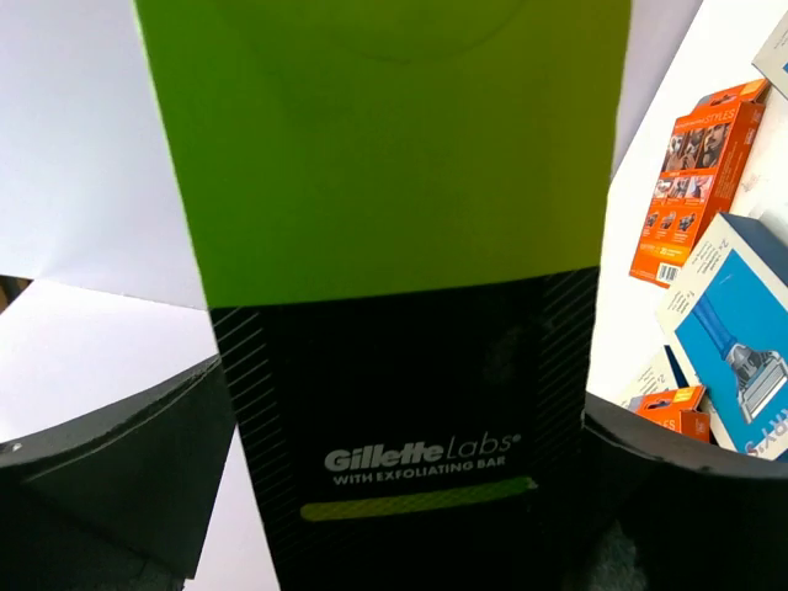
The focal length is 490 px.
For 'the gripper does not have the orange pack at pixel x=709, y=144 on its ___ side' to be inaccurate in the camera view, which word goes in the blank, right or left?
Right

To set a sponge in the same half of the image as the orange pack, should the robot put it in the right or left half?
Right

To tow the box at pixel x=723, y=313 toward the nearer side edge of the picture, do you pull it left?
No

